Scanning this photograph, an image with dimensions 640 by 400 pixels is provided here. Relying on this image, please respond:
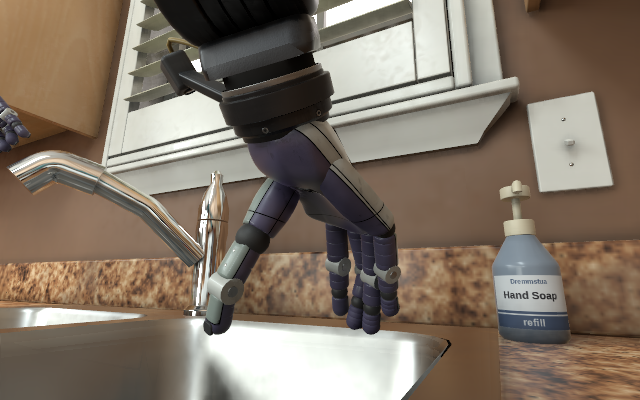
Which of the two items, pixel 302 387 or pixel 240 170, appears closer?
pixel 302 387

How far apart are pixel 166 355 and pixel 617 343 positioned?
48.2 centimetres

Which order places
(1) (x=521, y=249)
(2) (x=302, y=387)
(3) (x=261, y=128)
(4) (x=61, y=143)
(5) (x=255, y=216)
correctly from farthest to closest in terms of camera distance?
(4) (x=61, y=143) → (2) (x=302, y=387) → (1) (x=521, y=249) → (5) (x=255, y=216) → (3) (x=261, y=128)

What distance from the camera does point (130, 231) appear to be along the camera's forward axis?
771 mm

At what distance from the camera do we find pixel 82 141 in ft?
3.128

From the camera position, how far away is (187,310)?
19.47 inches

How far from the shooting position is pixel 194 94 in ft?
2.340

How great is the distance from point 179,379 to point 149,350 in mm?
53

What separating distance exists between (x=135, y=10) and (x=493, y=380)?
1.102 m

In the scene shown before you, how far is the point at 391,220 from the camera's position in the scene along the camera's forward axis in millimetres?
216

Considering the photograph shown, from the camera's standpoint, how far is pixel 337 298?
28.6 centimetres

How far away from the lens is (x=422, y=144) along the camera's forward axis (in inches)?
19.64

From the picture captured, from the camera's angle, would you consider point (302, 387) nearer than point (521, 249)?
No

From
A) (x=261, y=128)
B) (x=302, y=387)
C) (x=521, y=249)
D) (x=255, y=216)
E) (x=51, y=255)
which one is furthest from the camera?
(x=51, y=255)

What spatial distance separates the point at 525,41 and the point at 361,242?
428 mm

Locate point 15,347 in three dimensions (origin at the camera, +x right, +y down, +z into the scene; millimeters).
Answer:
(-270, 131, 303)

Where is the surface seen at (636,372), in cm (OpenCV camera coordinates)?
(18.8, 10.2, 20.3)

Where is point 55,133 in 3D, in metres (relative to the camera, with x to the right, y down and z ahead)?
(-0.793, -0.199, 1.024)

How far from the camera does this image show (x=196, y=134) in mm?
684

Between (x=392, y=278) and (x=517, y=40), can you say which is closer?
(x=392, y=278)

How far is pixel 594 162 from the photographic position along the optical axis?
15.98 inches

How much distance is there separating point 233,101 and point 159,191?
641 millimetres

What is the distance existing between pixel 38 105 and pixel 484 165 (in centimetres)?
96.4
